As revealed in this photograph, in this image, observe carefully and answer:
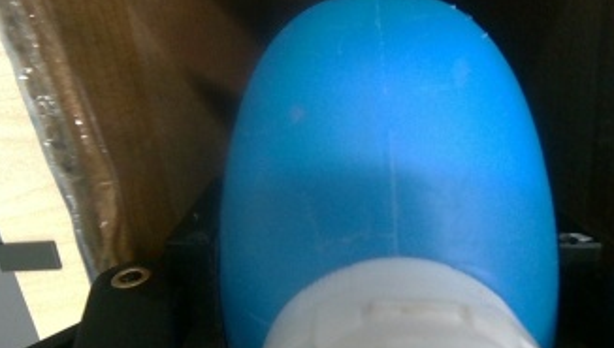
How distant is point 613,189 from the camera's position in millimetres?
66

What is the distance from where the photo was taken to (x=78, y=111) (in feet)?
0.210

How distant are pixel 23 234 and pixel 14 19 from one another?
0.943 ft

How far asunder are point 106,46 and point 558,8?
0.095 m

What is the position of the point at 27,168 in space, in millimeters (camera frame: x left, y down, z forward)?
(183, -4, 274)

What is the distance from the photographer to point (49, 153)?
0.063 meters

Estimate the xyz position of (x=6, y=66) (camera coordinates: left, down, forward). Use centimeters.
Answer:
(18.3, -6.6, 25.5)

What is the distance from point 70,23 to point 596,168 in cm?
9.0

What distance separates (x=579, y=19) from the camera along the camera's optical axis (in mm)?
81

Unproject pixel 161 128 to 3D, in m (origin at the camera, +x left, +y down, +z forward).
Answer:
(0.030, -0.009, 0.086)

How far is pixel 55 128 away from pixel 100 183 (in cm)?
1.1

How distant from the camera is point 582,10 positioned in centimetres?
8.0

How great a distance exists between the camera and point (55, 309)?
304 mm

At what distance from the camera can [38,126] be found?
2.42 inches

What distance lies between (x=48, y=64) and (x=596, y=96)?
0.096 metres

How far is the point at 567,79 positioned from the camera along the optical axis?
8.5 cm

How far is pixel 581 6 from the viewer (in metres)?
0.081

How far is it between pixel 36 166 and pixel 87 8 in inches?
9.77
